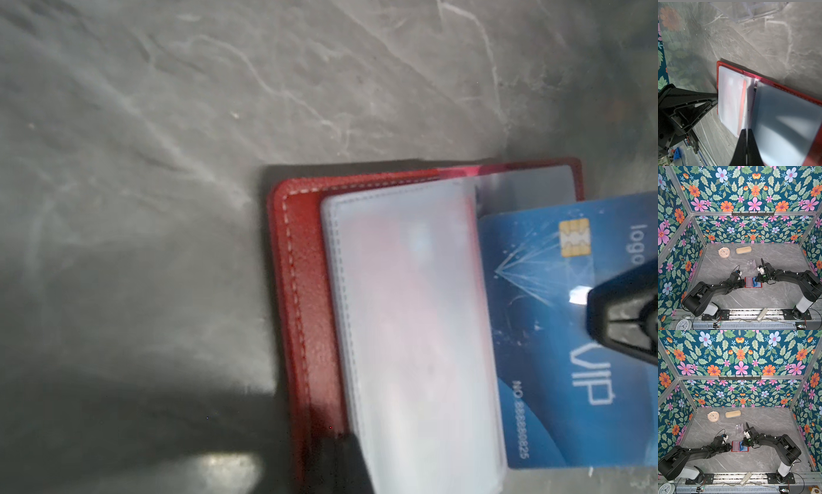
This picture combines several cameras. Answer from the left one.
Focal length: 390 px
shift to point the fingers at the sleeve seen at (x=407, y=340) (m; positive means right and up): (+0.019, +0.012)
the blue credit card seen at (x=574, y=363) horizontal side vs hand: right
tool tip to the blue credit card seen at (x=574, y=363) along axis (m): 0.033
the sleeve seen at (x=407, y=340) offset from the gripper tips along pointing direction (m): 0.025
